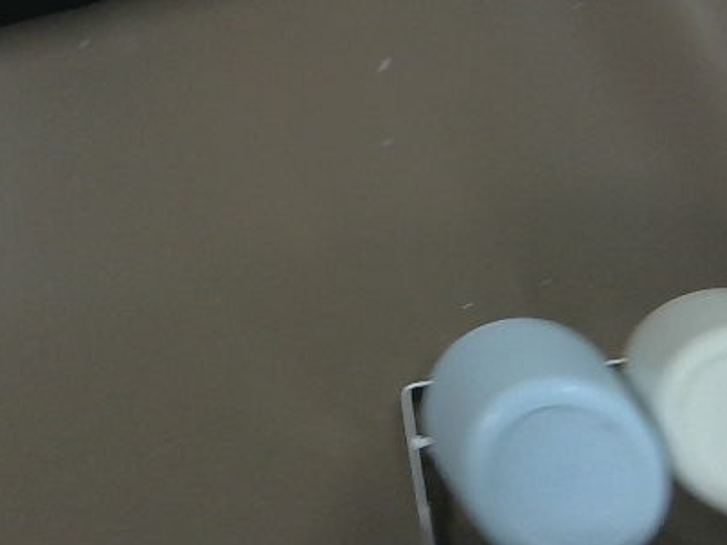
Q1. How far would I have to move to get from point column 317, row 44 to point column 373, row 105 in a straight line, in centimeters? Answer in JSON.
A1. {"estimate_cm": 4.7}

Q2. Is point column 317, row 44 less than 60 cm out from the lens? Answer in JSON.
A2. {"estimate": true}

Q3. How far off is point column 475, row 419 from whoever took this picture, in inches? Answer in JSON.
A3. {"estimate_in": 9.6}

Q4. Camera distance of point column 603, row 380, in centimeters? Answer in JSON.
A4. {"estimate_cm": 24.4}

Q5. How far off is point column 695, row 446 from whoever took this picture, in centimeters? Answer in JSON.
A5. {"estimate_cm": 23.6}

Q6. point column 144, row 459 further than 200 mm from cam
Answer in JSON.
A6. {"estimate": true}

